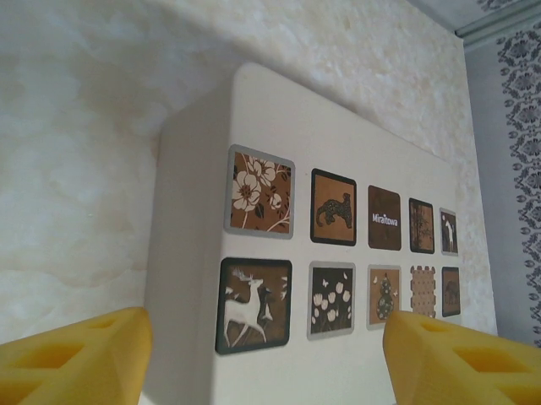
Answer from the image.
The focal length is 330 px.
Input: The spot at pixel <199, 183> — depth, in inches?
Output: 6.2 in.
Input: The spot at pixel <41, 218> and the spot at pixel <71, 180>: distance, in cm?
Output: 2.4 cm.
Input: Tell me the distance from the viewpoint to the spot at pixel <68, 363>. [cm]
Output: 6.3 cm.
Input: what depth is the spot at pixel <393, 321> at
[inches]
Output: 3.5 in.
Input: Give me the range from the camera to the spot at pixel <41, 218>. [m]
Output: 0.166 m.
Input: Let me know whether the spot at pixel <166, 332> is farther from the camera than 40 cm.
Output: No.
